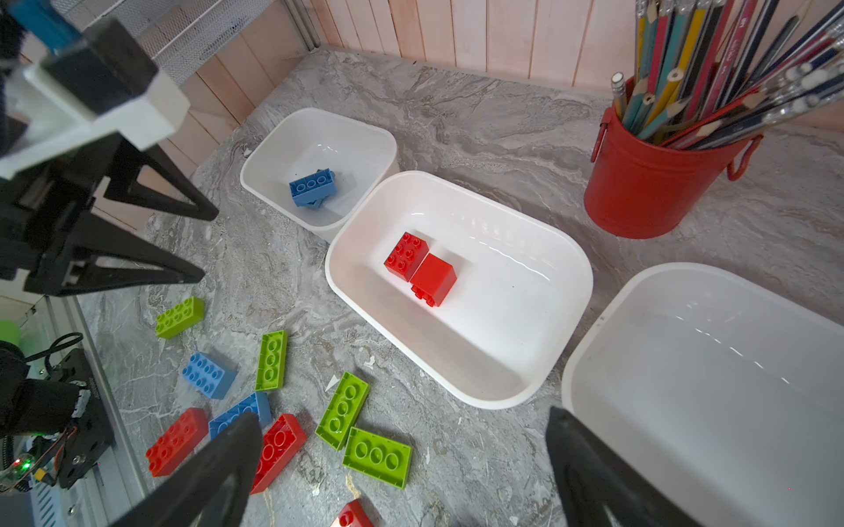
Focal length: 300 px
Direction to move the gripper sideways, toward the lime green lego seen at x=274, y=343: left.
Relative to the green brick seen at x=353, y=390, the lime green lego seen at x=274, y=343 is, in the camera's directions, 4 inches to the left, 1 inch up and 2 inches forward.
